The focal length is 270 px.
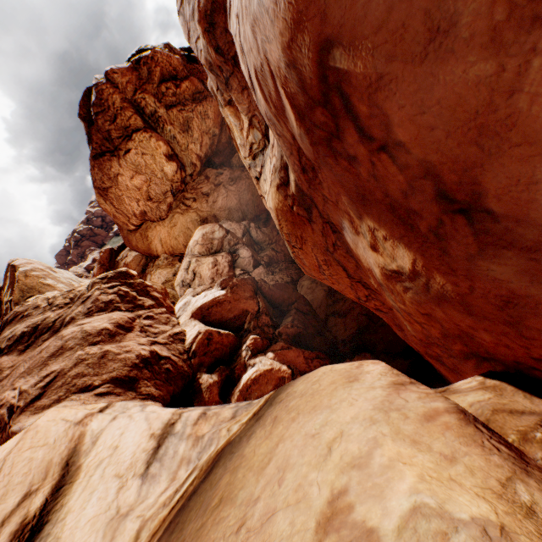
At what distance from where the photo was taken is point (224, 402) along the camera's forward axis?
1653 cm

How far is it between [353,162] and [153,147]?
3036 centimetres

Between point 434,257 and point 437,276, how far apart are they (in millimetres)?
417

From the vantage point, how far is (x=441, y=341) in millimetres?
6746

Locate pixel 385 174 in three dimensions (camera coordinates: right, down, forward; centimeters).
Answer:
(197, -167, 466)

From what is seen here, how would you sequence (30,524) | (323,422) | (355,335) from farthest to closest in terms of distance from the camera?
(355,335) > (30,524) > (323,422)

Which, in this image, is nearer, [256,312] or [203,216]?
[256,312]

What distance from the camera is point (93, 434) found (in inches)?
173

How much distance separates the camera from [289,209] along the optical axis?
1057cm

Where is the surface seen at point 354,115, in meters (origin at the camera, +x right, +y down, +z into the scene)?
(1.25, -2.33, 4.05)

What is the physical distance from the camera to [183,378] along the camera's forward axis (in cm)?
1675

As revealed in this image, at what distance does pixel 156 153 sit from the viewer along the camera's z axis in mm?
30078

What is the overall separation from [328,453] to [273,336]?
1835 centimetres

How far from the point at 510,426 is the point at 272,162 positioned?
404 inches

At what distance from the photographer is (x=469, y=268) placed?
4395 millimetres

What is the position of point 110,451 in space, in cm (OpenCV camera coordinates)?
(-235, 265, 397)

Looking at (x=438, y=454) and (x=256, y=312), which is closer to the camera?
(x=438, y=454)

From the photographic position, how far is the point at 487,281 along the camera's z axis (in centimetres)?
423

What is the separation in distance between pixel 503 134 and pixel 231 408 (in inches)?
186

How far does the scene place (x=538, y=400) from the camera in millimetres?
4660

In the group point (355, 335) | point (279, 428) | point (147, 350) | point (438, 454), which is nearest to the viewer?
point (438, 454)

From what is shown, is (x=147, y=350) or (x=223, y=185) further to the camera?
(x=223, y=185)

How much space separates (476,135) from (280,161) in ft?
25.8
